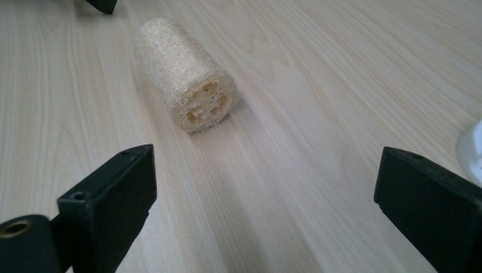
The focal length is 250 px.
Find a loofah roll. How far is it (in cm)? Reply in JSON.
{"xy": [185, 73], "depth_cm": 14.8}
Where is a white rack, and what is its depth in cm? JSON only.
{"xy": [472, 149], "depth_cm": 15.5}
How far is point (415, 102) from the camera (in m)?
0.191
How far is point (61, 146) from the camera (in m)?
0.180
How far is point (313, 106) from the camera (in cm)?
19.2
